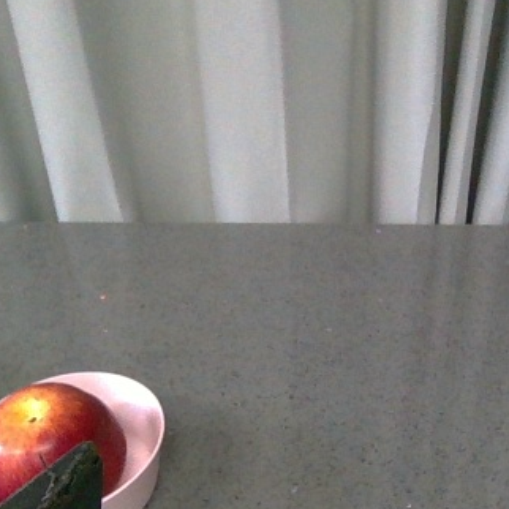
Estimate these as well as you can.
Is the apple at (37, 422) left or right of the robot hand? left
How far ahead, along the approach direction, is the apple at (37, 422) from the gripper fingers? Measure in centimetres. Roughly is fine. ~19 centimetres
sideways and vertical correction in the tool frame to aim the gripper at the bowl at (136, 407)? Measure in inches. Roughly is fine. 5 inches left, 7 inches down
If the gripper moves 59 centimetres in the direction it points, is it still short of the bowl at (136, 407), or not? nope
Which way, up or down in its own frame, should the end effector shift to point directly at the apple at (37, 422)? down
